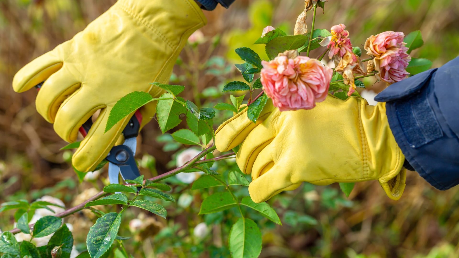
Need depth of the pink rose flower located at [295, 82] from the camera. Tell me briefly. About 410 mm.
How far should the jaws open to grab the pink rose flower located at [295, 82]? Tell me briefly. Approximately 58 mm.
